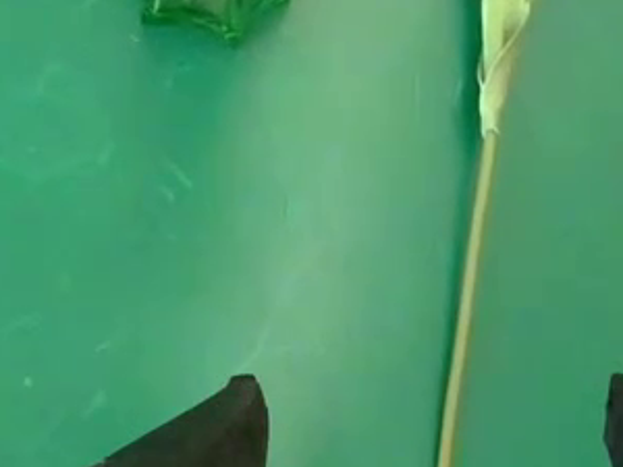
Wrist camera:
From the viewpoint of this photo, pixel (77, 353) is 0.220 metres away.
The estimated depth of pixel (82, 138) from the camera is 0.239 metres.
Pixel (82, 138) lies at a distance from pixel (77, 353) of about 0.073 metres.
